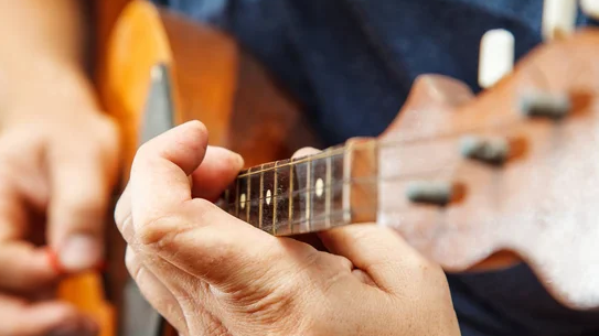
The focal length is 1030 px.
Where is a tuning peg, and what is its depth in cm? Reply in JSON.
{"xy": [495, 56], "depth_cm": 34.9}
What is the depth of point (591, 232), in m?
0.299
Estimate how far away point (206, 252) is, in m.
0.324
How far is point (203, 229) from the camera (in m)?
0.325
